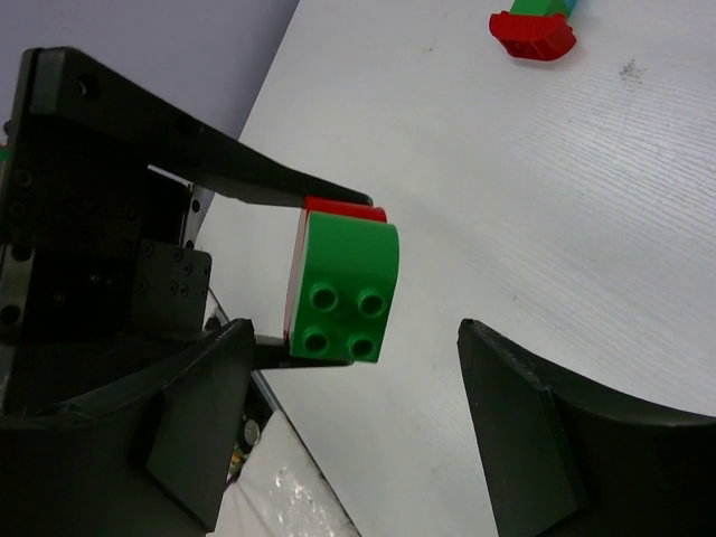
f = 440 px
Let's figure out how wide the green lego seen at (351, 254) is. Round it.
I'd say 3 centimetres.
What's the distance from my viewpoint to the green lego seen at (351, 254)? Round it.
Approximately 14 centimetres.
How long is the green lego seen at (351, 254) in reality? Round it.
It comes to about 5 centimetres.
